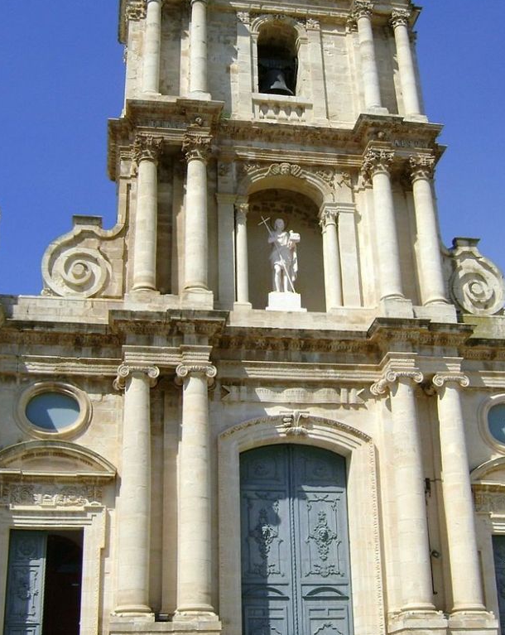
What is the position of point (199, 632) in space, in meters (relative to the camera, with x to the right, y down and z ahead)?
(-0.95, 5.59, 16.95)

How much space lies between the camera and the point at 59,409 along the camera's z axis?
19.5 meters

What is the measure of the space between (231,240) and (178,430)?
4.76m

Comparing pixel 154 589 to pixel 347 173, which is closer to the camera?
pixel 154 589

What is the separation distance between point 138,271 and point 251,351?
115 inches

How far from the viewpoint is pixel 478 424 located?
20.6 meters

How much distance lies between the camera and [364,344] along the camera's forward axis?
804 inches

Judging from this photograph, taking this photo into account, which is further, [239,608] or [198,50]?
[198,50]

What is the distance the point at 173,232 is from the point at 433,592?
9.46 m

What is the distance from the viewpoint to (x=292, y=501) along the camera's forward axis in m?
19.7

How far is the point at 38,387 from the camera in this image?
19461 millimetres

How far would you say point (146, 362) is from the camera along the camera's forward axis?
19.1m

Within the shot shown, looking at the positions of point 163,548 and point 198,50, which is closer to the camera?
point 163,548

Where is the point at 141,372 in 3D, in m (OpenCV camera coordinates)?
(-2.18, 1.08, 18.97)

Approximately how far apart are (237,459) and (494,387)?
6030mm

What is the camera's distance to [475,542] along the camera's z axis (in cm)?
1893

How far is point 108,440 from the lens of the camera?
1932cm

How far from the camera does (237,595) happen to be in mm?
18372

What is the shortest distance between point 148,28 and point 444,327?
995 centimetres

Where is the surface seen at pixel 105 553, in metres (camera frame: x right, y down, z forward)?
(-2.82, 4.53, 18.39)

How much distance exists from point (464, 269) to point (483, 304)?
96 cm
